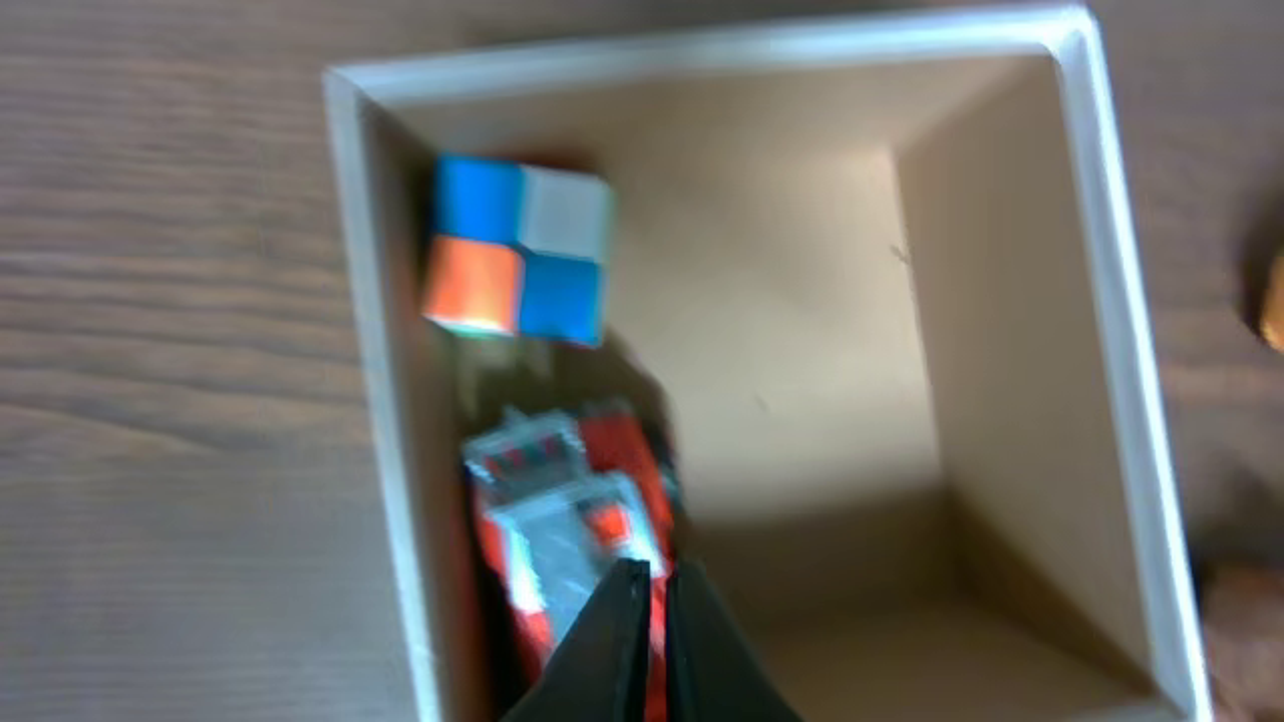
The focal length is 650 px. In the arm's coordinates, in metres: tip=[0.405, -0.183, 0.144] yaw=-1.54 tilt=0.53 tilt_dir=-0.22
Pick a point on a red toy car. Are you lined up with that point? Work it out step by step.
Red toy car: at (568, 526)
Spot straight below the gripper: (600, 507)
Gap right in the image ≈ -0.008 m
Gap up in the image ≈ -0.004 m
Image right, in the arm's axes = (cos(yaw), sin(yaw)) = (cos(-1.54), sin(-1.54)) = (0.031, -1.000)
Image up, in the arm's axes = (-sin(yaw), cos(yaw)) = (1.000, 0.031)
Move = gap right × image right + gap up × image up = -0.008 × (0.031, -1.000) + (-0.004) × (1.000, 0.031) = (-0.004, 0.008) m
Goal = tip + move = (0.405, -0.183) + (-0.004, 0.008) = (0.401, -0.175) m
Distance to move = √((-0.004)² + 0.008²) = 0.009 m
Lined up (within 0.02 m)? 0.009 < 0.02, so yes
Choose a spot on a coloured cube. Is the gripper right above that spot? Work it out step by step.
Coloured cube: at (518, 249)
Spot straight below the gripper: (600, 507)
Gap right in the image ≈ -0.023 m
Gap up in the image ≈ 0.072 m
Image right, in the arm's axes = (cos(yaw), sin(yaw)) = (cos(-1.54), sin(-1.54)) = (0.031, -1.000)
Image up, in the arm's axes = (-sin(yaw), cos(yaw)) = (1.000, 0.031)
Move = gap right × image right + gap up × image up = -0.023 × (0.031, -1.000) + 0.072 × (1.000, 0.031) = (0.071, 0.025) m
Goal = tip + move = (0.405, -0.183) + (0.071, 0.025) = (0.476, -0.158) m
Distance to move = √(0.071² + 0.025²) = 0.075 m
Lined up (within 0.02 m)? 0.075 ≥ 0.02, so no
